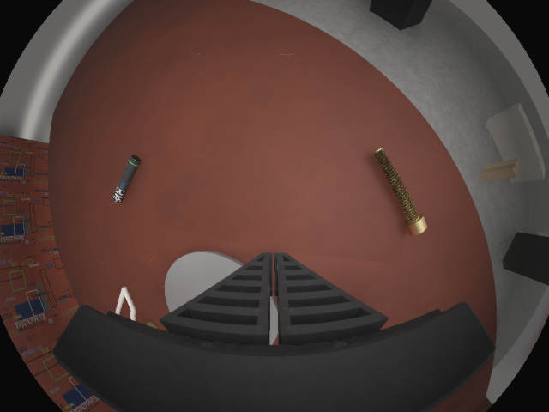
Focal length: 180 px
how far away is the battery located at <126, 178> from the camera in this shot
Depth: 116 mm.

The spot at pixel <135, 148> is how far from the camera?
124 mm.

Is the spot at pixel <142, 162> or the bolt located at <399, 188> the nearer one?
Pretty sure it's the bolt located at <399, 188>.

Is the distance from the camera to the spot at pixel <443, 175> greater than the distance to the spot at pixel <100, 142>? (Y/N)
N

Between the bolt located at <399, 188> and the spot at pixel <100, 142>, what's the distance?
It's about 286 mm.

Has the spot at pixel <189, 87> got more than 280 mm of space between it and the camera? (Y/N)
N

